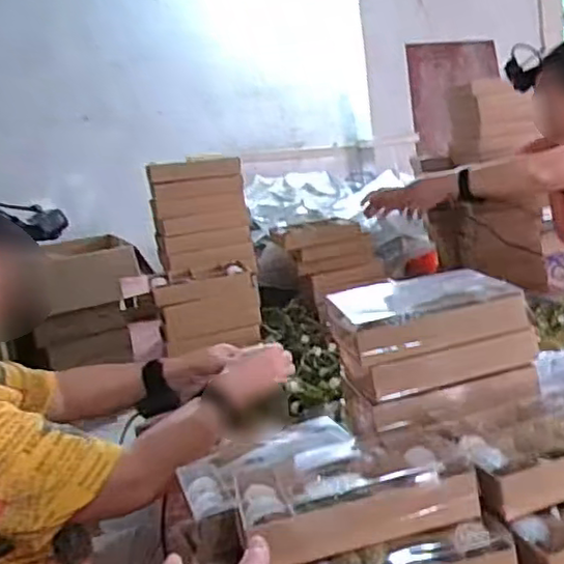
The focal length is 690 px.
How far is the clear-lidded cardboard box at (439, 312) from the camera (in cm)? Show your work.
Edges: (332, 333), (523, 292)
True size ≈ 24.8 cm
Apparent size = √((523 - 332)² + (333 - 292)²) = 195 px
Distance from the camera = focal length × true size / apparent size = 690 × 24.8 / 195 = 87.8 cm
